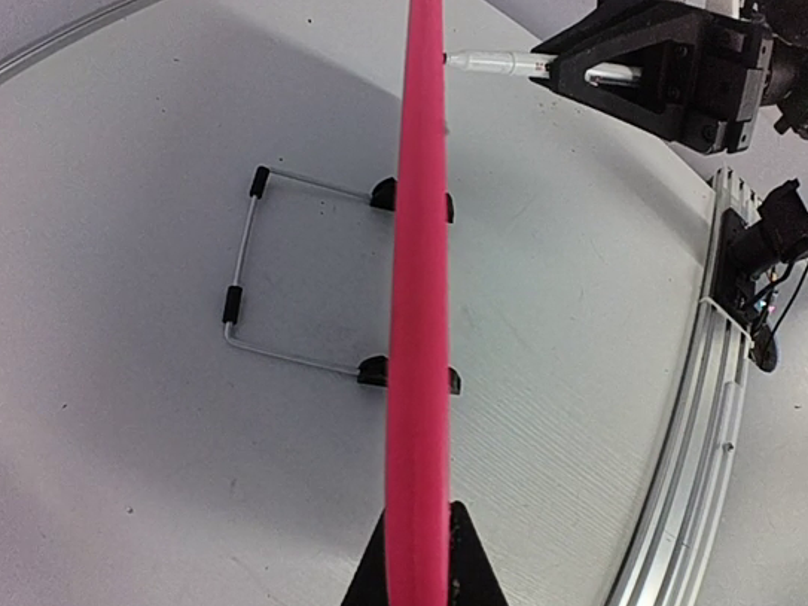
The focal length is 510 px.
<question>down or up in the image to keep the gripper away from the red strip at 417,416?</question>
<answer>Down.</answer>
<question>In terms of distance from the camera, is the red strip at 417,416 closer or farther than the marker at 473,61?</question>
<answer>Closer.</answer>
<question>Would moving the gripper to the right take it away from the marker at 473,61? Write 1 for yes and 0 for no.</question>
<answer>0</answer>
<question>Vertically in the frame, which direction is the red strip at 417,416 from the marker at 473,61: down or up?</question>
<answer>Down.</answer>
